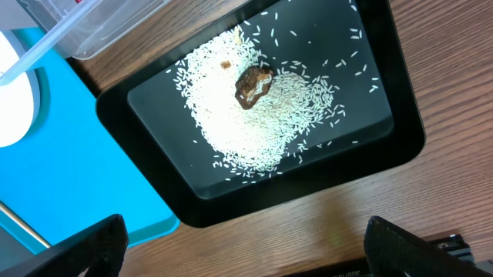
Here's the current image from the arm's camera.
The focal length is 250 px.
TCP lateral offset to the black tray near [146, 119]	left: 113 mm
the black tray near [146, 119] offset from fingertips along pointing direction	196 mm
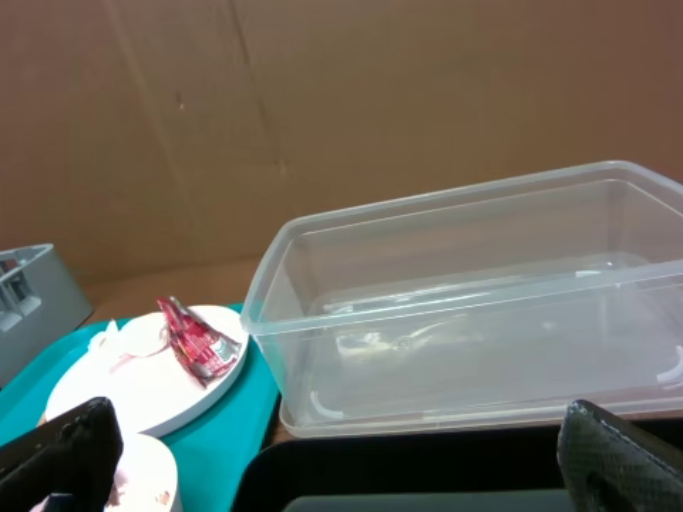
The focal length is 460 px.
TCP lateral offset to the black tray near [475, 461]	right: 78 mm
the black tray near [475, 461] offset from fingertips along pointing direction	117 mm
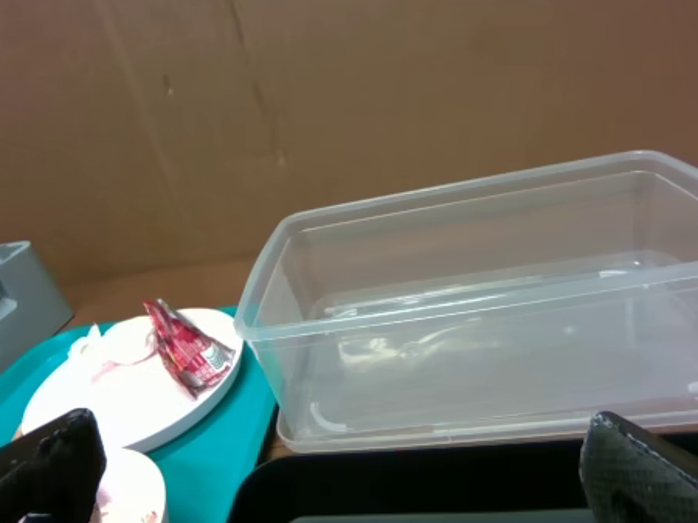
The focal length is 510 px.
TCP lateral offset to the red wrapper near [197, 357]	left: 126 mm
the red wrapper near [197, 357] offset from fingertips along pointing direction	288 mm
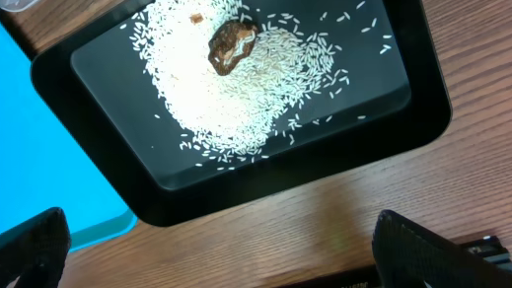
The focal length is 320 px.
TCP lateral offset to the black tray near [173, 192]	left: 48 mm
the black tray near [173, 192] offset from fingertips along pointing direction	190 mm
